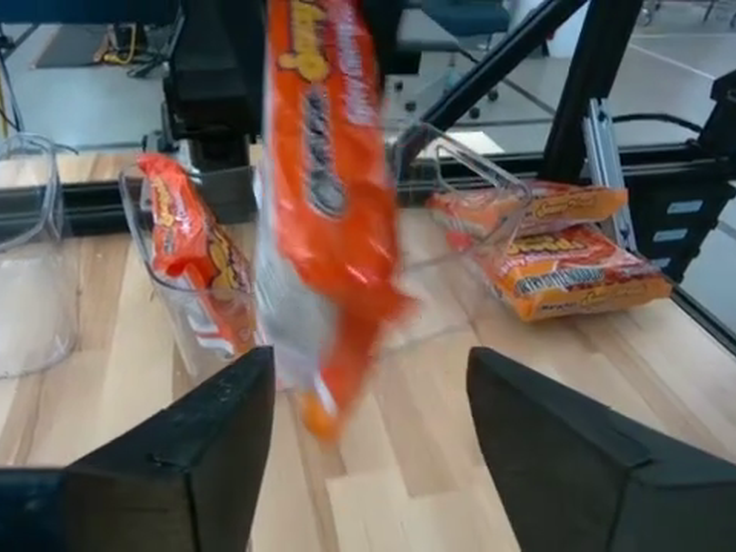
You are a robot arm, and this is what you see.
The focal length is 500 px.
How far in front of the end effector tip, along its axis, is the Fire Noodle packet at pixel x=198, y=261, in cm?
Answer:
15.4 cm
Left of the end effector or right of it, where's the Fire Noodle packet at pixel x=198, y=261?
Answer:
left
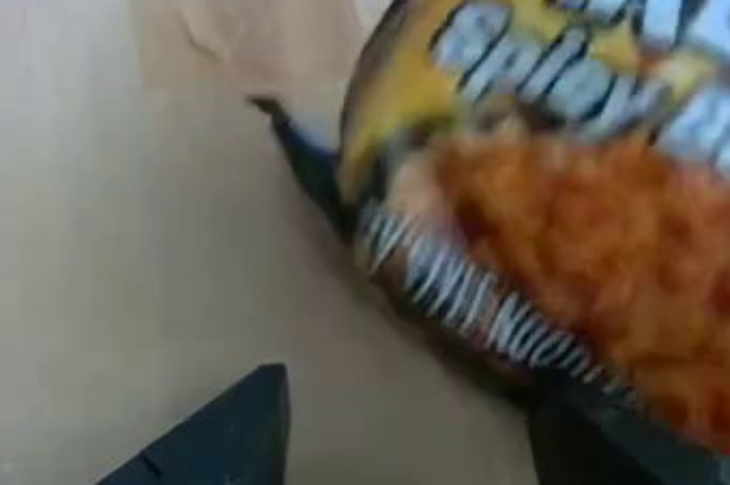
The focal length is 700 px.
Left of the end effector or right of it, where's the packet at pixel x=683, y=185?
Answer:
right
